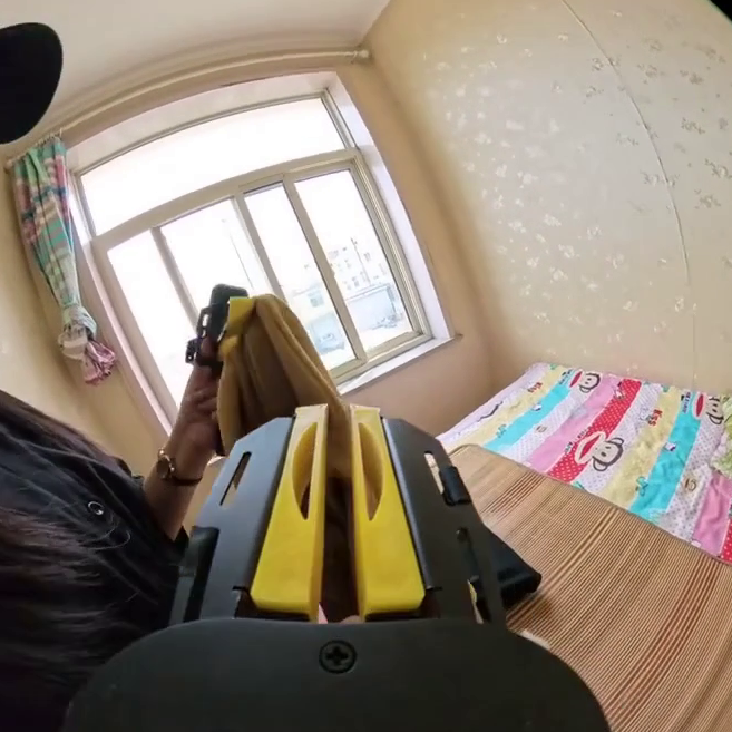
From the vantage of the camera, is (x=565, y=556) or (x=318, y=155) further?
(x=318, y=155)

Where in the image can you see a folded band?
(275, 373)

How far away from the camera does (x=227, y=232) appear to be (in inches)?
58.18

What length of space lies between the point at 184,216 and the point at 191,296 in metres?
0.446

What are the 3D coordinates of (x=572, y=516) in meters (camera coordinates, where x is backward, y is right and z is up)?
(-0.678, 0.581, -0.386)

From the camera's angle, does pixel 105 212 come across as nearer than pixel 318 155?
Yes

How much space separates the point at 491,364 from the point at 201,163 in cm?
209.9

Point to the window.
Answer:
(249, 250)

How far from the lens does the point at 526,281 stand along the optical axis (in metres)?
1.497

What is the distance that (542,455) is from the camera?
3.145 feet

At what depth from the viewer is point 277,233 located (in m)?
1.594

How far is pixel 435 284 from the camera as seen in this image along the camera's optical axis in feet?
5.780

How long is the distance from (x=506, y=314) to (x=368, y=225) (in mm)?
976

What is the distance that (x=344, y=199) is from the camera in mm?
1758

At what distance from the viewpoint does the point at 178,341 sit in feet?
4.593

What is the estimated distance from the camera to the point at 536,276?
143.0 centimetres

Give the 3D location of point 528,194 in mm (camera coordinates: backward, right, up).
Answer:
(-1256, 774, 827)

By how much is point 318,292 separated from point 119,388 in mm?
1161
